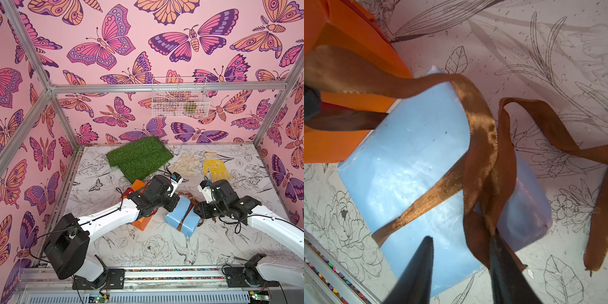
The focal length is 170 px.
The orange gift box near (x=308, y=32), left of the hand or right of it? left
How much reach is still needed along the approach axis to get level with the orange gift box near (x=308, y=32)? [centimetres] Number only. 10.8
